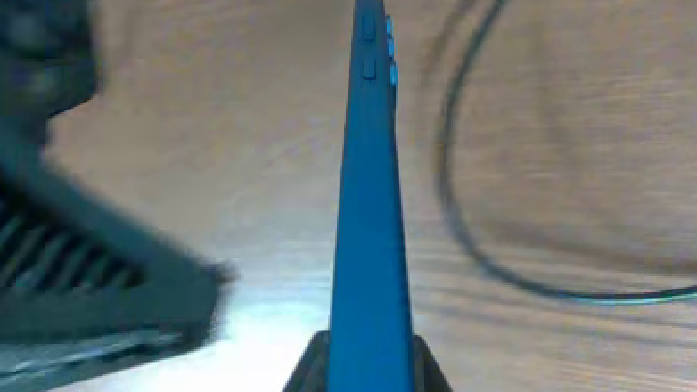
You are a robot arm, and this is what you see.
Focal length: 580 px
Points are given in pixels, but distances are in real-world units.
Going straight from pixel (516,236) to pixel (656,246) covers 5.9 centimeters.
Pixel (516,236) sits 26.3 centimeters from the camera.
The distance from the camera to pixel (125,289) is 11.3 centimeters.
